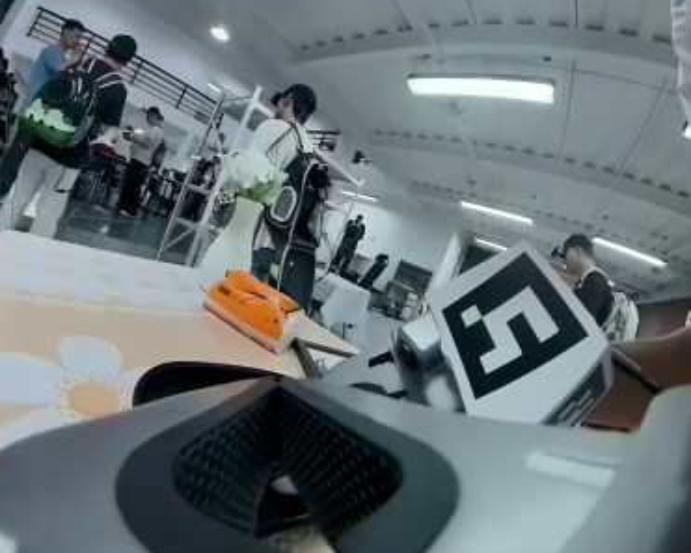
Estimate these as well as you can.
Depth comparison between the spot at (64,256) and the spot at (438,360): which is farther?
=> spot at (64,256)
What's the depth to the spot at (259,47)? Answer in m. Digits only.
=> 2.282
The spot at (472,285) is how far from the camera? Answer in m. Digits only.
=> 0.148
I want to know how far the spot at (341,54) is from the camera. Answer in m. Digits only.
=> 2.247
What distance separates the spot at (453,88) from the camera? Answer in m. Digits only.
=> 2.036
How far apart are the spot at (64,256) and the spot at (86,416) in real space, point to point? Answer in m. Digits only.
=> 0.339
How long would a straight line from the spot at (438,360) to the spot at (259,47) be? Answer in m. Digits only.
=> 3.366
